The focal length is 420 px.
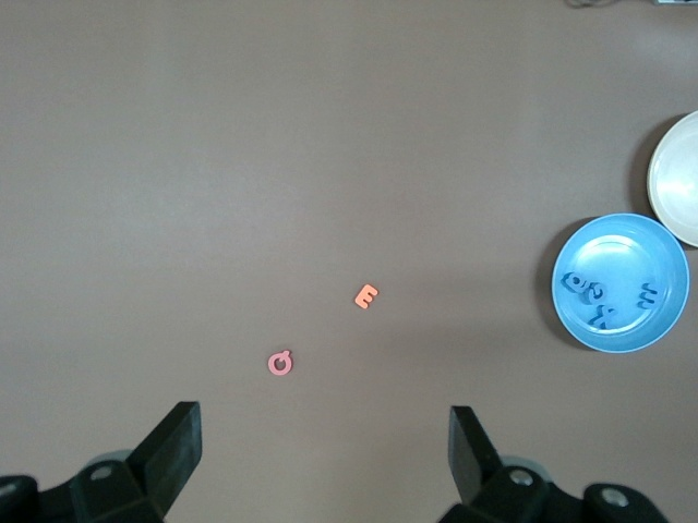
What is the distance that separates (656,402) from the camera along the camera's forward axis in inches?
24.74

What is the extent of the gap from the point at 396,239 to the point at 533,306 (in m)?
0.225

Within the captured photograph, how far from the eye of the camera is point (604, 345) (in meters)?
0.599

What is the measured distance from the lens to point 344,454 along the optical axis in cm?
62.2

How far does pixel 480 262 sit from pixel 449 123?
20.2cm

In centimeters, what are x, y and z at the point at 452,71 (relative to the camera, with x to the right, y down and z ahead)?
(14.0, -27.4, 59.2)

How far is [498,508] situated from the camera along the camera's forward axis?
92mm

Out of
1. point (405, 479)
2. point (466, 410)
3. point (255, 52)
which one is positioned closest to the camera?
point (466, 410)

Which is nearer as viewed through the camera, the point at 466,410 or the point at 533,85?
the point at 466,410

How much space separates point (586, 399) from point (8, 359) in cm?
84.5

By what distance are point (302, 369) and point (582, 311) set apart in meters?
0.416

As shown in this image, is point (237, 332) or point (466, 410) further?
point (237, 332)

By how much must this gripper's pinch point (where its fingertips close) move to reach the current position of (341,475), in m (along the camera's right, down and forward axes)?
(-0.005, 0.249, 0.460)

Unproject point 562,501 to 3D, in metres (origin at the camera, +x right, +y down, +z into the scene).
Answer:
(0.052, 0.058, 0.103)

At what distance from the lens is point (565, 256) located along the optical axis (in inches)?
23.46

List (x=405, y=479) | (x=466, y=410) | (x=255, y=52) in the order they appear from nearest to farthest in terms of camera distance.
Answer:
1. (x=466, y=410)
2. (x=255, y=52)
3. (x=405, y=479)

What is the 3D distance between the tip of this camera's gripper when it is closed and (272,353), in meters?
0.462

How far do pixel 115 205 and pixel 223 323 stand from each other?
224mm

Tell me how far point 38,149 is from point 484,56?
63.8 centimetres

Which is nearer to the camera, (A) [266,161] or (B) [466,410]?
(B) [466,410]

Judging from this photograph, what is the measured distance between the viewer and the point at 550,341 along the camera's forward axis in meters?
0.619

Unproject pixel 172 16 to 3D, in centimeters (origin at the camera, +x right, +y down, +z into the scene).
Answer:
(-24.8, -34.4, 57.8)

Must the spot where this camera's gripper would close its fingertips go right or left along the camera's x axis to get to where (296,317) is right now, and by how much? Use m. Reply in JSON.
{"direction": "left", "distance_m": 0.070}

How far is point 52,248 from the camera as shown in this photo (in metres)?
0.593

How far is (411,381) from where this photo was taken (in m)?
0.617

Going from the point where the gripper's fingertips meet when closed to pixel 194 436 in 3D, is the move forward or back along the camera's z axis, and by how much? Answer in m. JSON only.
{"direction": "back", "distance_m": 0.018}

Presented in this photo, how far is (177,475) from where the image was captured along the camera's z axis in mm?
131
